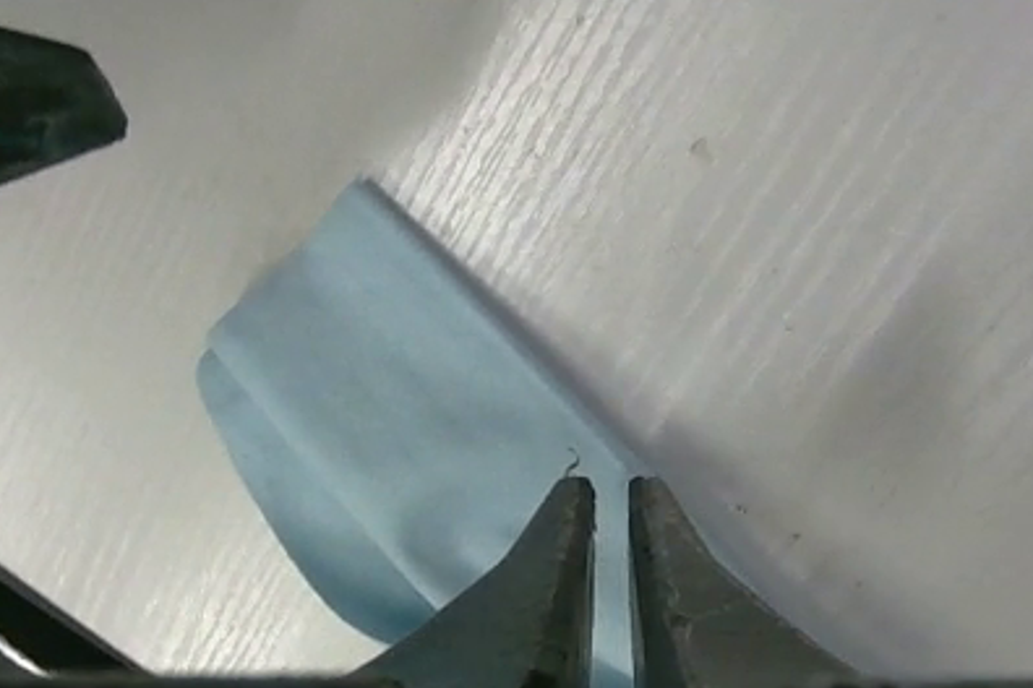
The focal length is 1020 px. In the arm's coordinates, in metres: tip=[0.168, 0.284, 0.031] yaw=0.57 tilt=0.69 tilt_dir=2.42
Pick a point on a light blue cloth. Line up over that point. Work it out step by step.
Light blue cloth: pixel (395, 428)
Going straight down, the gripper lands at: (642, 449)
Offset right in the picture: about -0.045 m
Offset up in the picture: about 0.000 m
Picture right, in the arm's axes = (cos(yaw), sin(yaw)) = (cos(0.57), sin(0.57)) = (0.842, 0.540)
Picture up, in the arm's axes = (-sin(yaw), cos(yaw)) = (-0.540, 0.842)
Move = offset right * picture right + offset up * picture up = -0.045 * (0.842, 0.540) + 0.000 * (-0.540, 0.842) = (-0.038, -0.024) m
Goal = tip + move = (0.168, 0.284) + (-0.038, -0.024) = (0.130, 0.260) m
Length of the move = sqrt((-0.038)^2 + (-0.024)^2) = 0.045 m
Lined up before moving (within 0.02 m)? 0.045 >= 0.02, so no
